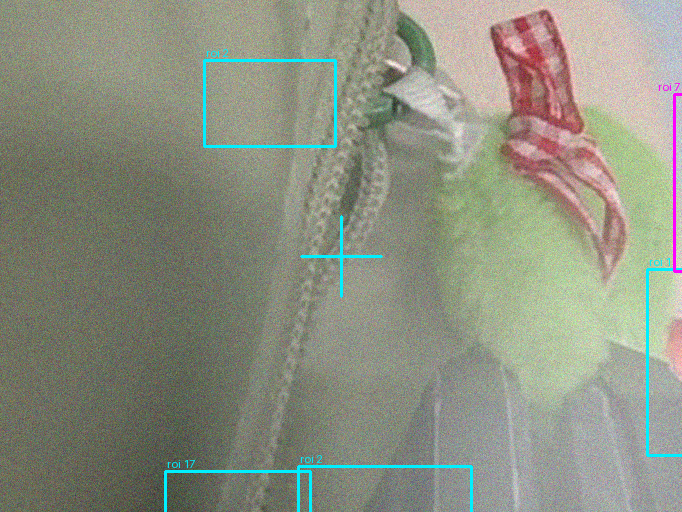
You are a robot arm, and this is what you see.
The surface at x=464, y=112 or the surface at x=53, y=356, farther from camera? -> The surface at x=464, y=112
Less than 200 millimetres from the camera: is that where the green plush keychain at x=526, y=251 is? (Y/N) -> Y
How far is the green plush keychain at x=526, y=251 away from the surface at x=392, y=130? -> About 24 millimetres
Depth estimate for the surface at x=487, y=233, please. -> About 94 millimetres
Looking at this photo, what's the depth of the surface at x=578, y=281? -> About 87 millimetres
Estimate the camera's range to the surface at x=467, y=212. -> About 97 millimetres
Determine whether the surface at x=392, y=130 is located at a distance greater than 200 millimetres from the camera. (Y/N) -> N
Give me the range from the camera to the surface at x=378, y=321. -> About 103 millimetres
